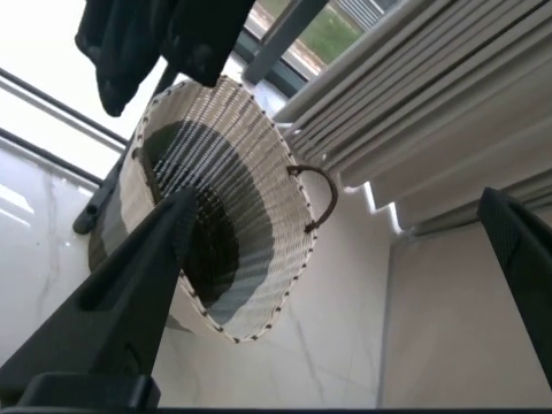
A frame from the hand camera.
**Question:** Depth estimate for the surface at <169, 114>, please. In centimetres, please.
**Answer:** 75.5

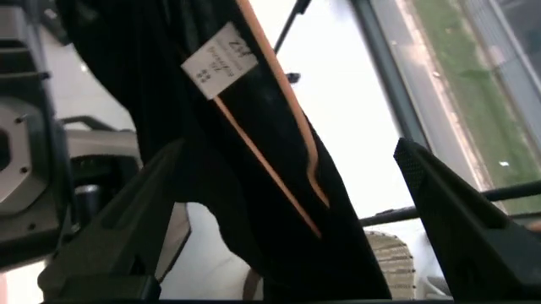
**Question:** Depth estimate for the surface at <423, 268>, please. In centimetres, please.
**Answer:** 117.9

